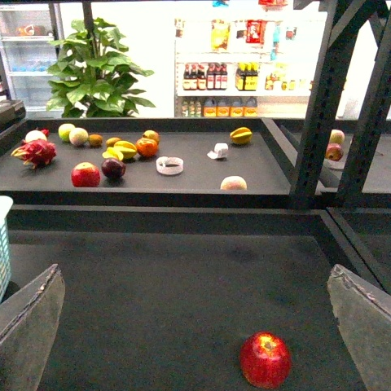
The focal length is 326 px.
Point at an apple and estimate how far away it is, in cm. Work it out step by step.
Location: (265, 359)
Edge pixels: (239, 359), (291, 359)
Span in the image = 291 − 239 = 52 px
True span ≈ 7.7 cm
Distance = focal length × true span ÷ span in the image = 326 × 7.7 ÷ 52 = 48.3 cm
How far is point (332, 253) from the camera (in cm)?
74.5
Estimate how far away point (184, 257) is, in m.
0.778
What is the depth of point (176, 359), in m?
0.551
